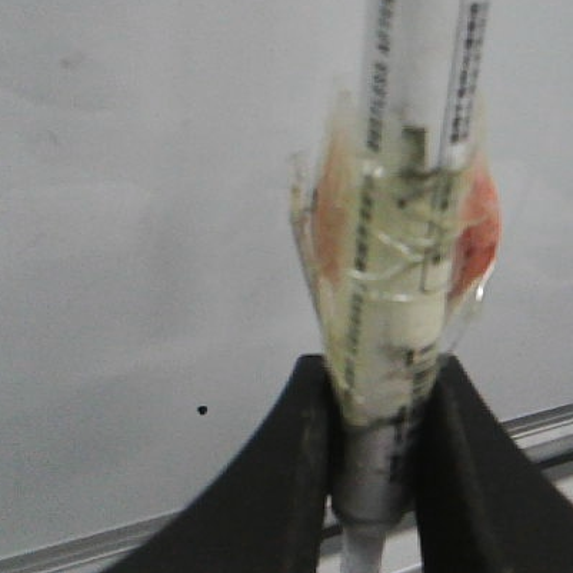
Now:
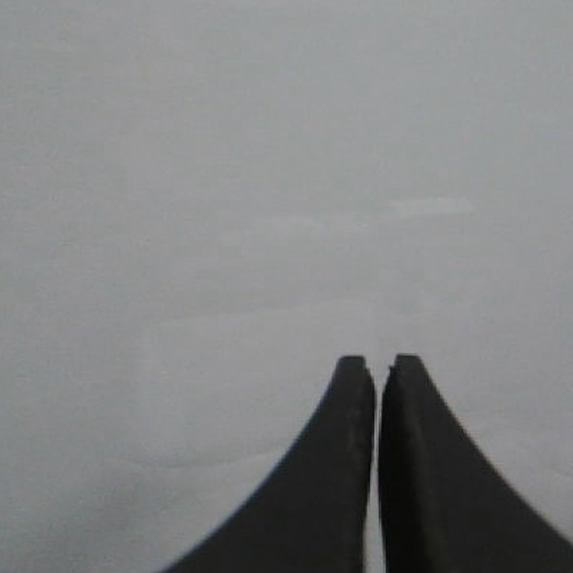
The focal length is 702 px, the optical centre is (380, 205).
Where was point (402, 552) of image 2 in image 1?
on the gripper
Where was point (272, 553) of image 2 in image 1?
on the gripper
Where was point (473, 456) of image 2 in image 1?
on the gripper
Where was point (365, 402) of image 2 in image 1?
on the gripper
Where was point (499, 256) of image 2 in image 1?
out of view
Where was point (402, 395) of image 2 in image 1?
on the gripper
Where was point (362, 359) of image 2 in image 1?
on the gripper
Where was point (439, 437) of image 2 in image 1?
on the gripper
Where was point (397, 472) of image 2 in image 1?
on the gripper
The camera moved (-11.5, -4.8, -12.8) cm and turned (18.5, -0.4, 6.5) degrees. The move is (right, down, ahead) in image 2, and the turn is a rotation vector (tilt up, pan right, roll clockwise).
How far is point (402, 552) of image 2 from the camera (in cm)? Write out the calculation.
In image 1: it moves with the camera, so can't triangulate
Depth: about 7.9 cm
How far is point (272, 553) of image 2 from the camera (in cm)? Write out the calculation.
In image 1: it moves with the camera, so can't triangulate
Depth: about 6.3 cm
